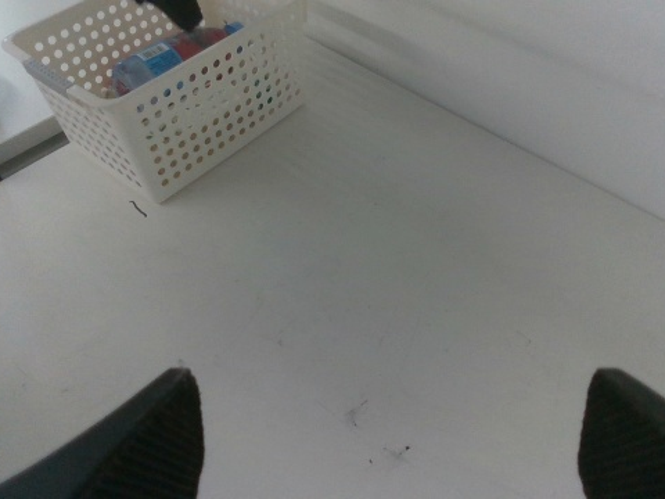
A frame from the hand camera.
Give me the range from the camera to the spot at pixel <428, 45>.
Approx. 72.3 cm.
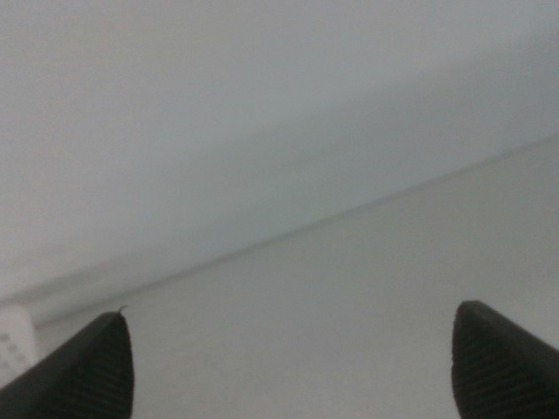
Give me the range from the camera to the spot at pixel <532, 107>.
Approx. 65.9 cm.
